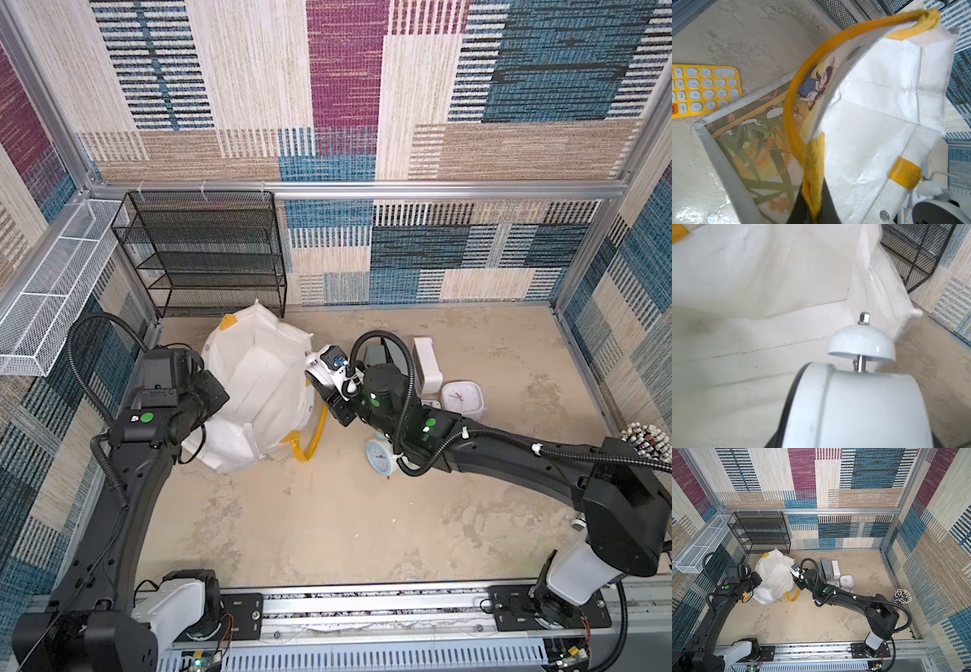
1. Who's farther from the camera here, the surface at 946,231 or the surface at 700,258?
The surface at 946,231.
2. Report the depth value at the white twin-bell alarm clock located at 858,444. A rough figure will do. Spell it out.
Seven centimetres.
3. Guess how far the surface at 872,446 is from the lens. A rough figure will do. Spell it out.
Seven centimetres.
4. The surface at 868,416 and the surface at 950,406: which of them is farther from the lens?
The surface at 950,406.
